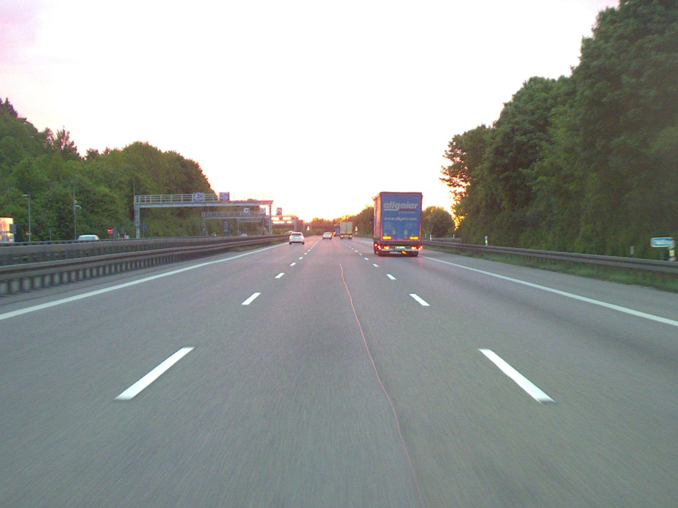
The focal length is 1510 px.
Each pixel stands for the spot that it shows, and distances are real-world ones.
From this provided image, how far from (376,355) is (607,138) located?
1967 inches

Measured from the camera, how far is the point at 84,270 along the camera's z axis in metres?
43.2

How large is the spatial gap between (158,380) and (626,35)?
50571 millimetres

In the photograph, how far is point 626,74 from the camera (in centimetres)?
6217

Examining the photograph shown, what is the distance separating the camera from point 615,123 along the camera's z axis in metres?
63.7

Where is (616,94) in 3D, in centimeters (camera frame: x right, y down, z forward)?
(1144, -655, 6233)

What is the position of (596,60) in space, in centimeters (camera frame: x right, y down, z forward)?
(1081, -808, 6335)

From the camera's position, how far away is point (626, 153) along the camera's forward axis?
64.3 meters

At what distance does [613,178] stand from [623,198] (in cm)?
125

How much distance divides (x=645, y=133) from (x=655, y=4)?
17.9 ft

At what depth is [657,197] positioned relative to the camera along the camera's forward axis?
6238 cm

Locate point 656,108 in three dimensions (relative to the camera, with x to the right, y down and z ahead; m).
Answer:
(12.78, -5.84, 60.84)

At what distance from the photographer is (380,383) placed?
1530 cm

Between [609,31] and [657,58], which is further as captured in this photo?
[609,31]

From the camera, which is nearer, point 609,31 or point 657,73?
point 657,73

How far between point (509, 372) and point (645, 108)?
47100 millimetres

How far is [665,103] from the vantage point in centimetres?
6048

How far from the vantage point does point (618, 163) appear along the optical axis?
217 ft

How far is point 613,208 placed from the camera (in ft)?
248

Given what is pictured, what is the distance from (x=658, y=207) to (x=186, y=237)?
21.5 m
